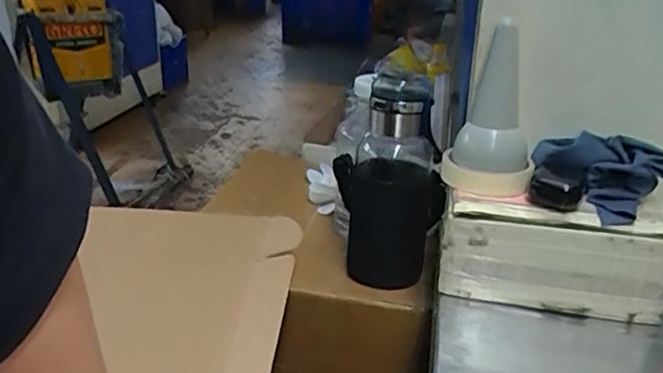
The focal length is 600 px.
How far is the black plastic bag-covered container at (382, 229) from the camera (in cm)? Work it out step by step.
Opposite edges: (388, 159), (388, 289)
Real span ≈ 15.6 cm
Span in the image = 289 − 159 = 130 px
Distance from the camera = focal length × real span / span in the image = 600 × 15.6 / 130 = 72.0 cm
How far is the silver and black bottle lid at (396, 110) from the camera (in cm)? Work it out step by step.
Opposite edges: (399, 77), (399, 138)
Real span ≈ 6.8 cm
Span in the image = 138 − 77 = 61 px
Distance from the camera = focal length × real span / span in the image = 600 × 6.8 / 61 = 66.9 cm
